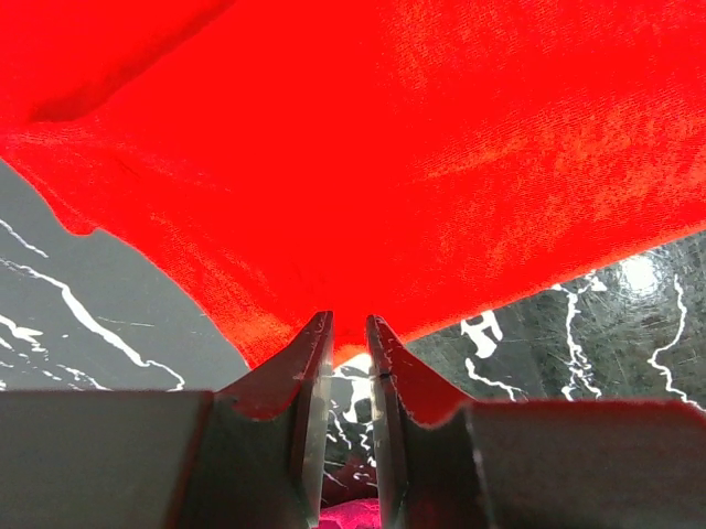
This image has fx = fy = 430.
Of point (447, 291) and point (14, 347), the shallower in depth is point (447, 291).
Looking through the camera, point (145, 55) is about one hundred three millimetres away.
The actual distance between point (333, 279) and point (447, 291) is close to thirty-seven millimetres.
